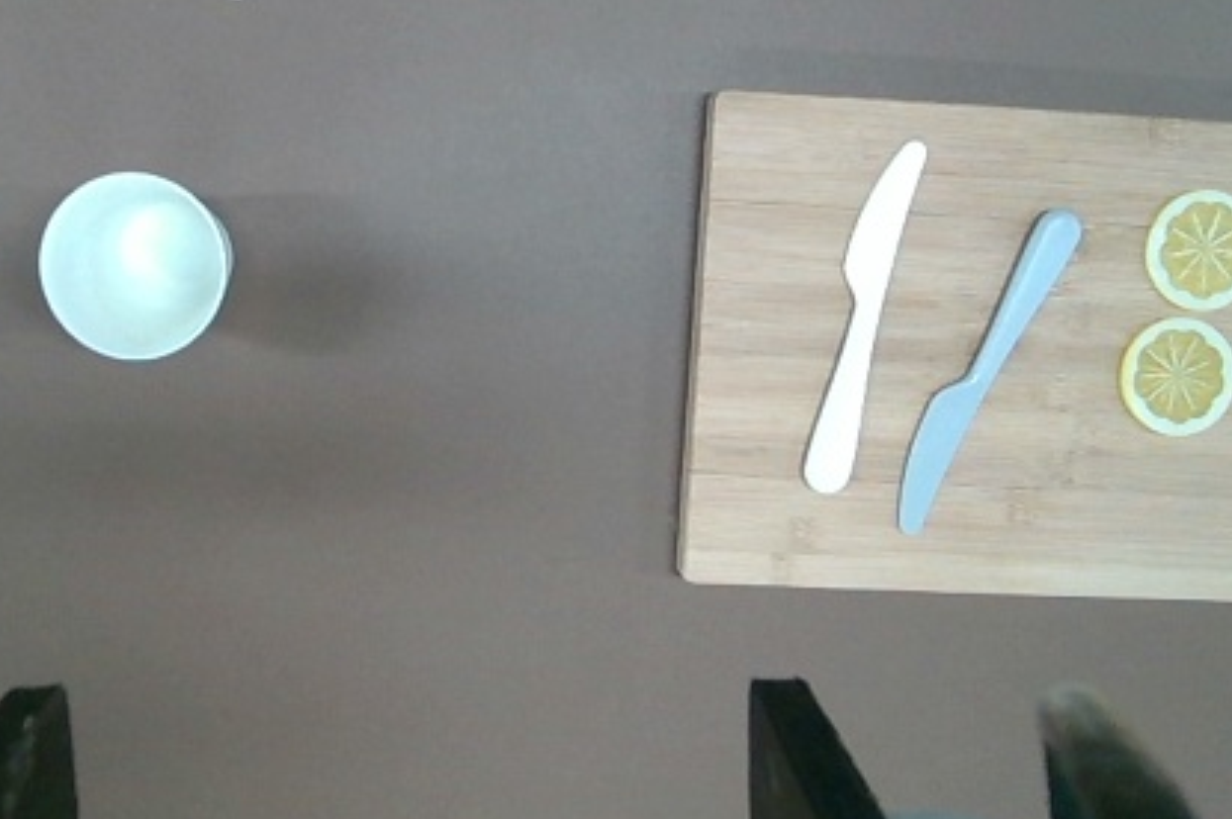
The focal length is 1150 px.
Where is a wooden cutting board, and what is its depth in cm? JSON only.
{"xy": [1067, 500], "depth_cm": 56.2}
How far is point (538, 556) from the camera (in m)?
0.56
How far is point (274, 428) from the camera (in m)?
0.56
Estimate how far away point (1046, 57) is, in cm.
56.0
